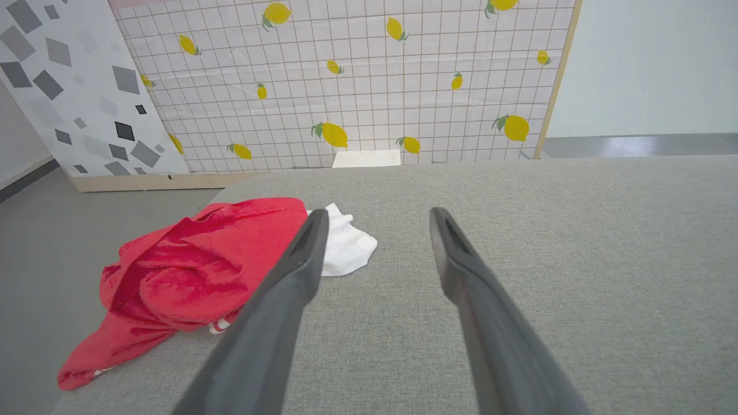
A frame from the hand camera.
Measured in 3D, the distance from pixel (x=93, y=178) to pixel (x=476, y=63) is 149.4 centimetres.
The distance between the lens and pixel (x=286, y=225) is 26.9 centimetres.
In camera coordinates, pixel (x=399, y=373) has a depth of 20.3 centimetres.
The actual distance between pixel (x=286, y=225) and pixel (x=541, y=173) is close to 35.7 centimetres.
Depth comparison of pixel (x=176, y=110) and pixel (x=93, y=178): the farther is pixel (x=93, y=178).
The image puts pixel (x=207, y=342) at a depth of 23.8 centimetres.
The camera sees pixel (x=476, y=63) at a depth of 80.0 centimetres.
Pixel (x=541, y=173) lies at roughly 40.2 centimetres from the camera.
